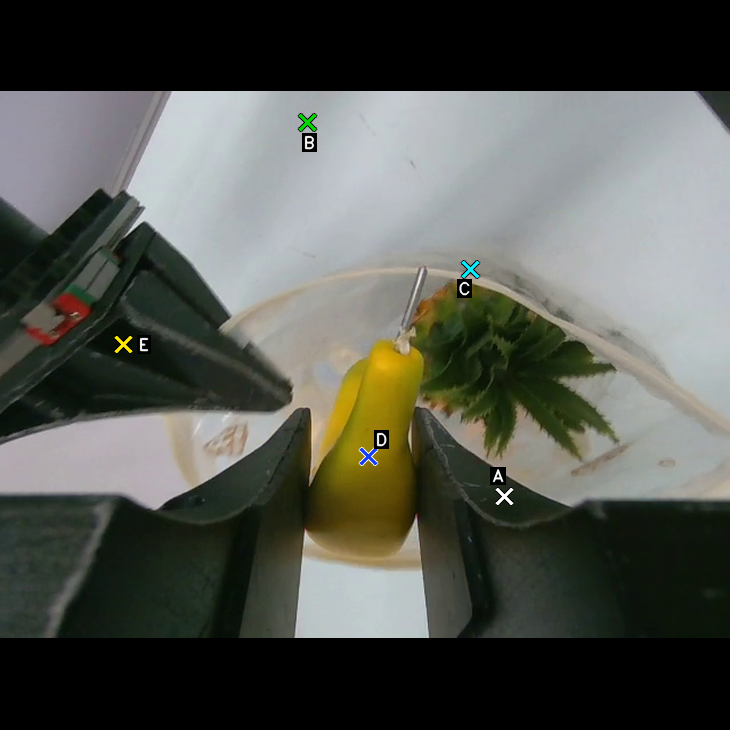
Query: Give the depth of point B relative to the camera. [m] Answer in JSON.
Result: {"value_m": 0.406}
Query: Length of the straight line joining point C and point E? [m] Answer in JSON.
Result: {"value_m": 0.284}
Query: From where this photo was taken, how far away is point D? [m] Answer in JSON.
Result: {"value_m": 0.128}
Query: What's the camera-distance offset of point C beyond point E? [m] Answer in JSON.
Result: {"value_m": 0.224}
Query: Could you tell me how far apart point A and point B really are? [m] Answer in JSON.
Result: {"value_m": 0.416}
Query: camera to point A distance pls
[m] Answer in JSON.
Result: {"value_m": 0.078}
